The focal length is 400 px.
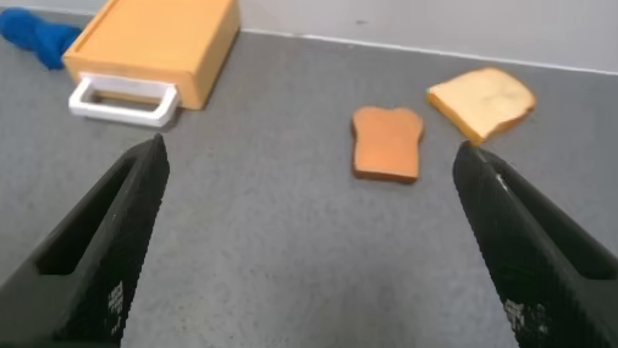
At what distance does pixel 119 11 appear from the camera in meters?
0.594

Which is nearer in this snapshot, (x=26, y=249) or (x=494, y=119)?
(x=26, y=249)

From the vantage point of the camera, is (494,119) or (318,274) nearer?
(318,274)

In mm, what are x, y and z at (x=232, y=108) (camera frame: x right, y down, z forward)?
(-114, -98, 581)

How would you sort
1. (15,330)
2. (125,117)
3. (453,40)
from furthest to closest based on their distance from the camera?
1. (453,40)
2. (125,117)
3. (15,330)

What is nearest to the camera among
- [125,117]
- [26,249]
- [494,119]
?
[26,249]

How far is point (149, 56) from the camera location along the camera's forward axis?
0.536 m

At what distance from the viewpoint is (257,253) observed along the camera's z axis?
453 mm

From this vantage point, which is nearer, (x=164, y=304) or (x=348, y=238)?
(x=164, y=304)

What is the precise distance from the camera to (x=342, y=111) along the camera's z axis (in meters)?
0.585

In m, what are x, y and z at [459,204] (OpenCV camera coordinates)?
(0.184, 0.037, 0.502)

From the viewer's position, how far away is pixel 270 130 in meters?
0.560

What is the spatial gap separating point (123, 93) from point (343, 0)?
0.364 meters

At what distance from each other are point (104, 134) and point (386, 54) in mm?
456

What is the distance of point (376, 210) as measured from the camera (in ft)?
1.614

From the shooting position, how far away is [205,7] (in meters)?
0.603

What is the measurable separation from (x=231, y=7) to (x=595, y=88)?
1.889ft

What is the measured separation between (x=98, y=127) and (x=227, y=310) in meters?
0.335

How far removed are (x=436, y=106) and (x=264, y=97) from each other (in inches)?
9.96

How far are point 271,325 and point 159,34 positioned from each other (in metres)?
0.431

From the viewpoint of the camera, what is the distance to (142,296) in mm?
419

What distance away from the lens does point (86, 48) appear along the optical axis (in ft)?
1.777

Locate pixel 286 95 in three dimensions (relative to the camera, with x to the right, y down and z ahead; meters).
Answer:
(-0.035, -0.118, 0.600)
